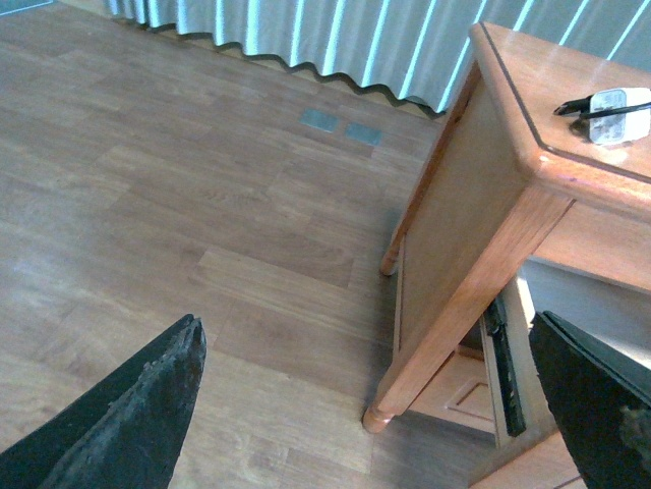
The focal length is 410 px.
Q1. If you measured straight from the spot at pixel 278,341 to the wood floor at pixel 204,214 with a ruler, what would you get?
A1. That's roughly 38.3 centimeters.

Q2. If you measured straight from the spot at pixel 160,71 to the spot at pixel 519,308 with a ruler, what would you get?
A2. That's roughly 153.9 centimeters.

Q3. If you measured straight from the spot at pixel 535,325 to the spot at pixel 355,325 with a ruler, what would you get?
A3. That's roughly 70.7 centimeters.

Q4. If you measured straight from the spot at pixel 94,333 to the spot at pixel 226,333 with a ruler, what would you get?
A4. That's roughly 21.5 centimeters.

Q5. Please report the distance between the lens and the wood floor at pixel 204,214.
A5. Estimated at 94.7 centimeters.

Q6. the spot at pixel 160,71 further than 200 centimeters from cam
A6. Nope.

